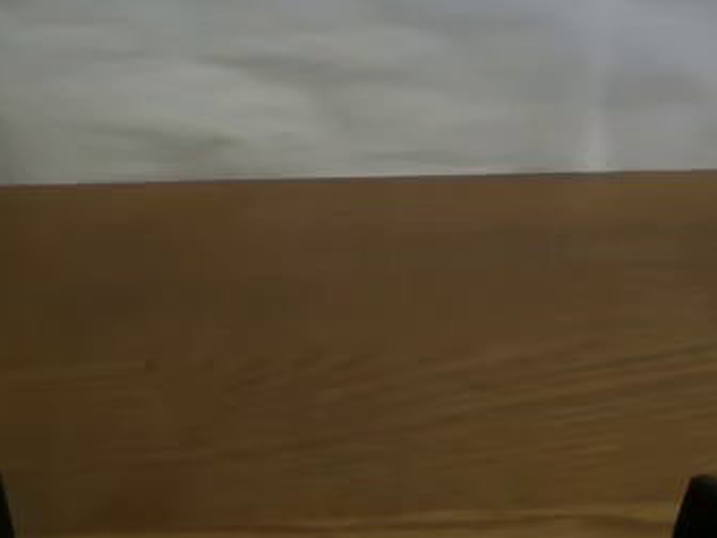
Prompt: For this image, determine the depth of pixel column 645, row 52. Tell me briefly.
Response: Pixel column 645, row 52 appears at a camera distance of 60.2 centimetres.

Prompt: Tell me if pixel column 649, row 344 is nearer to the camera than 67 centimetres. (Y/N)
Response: Y.

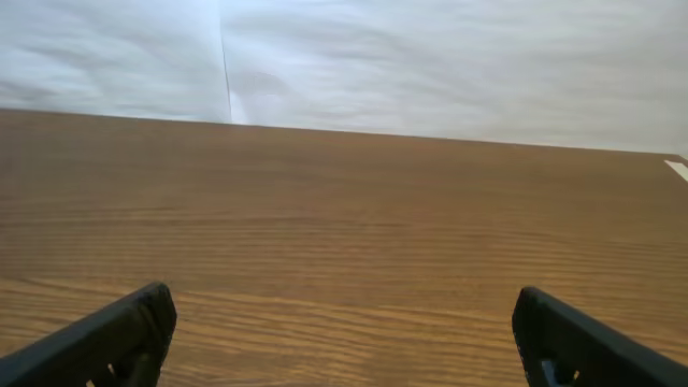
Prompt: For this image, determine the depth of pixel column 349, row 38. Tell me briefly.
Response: Pixel column 349, row 38 appears at a camera distance of 54.3 centimetres.

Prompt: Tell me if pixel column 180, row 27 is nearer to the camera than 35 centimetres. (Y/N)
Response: N.

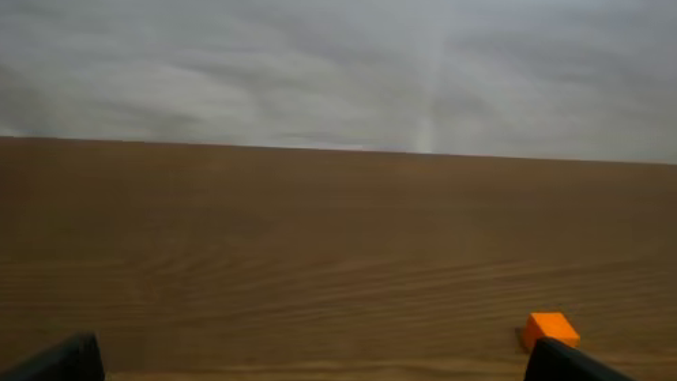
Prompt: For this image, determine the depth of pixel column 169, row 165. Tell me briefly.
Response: Pixel column 169, row 165 appears at a camera distance of 54.7 centimetres.

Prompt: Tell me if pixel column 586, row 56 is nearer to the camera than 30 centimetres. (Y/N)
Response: N.

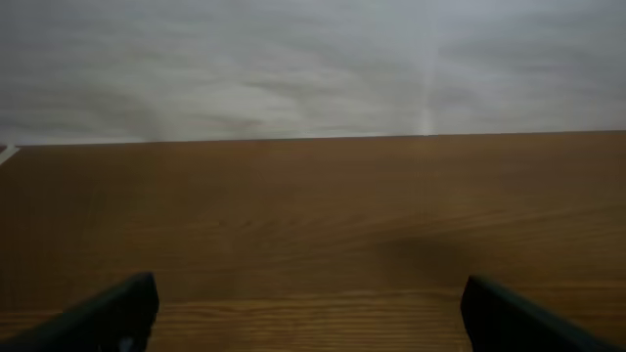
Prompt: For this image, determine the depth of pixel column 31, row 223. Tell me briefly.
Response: Pixel column 31, row 223 appears at a camera distance of 41.4 centimetres.

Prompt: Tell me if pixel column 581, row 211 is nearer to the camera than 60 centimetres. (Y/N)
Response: Y.

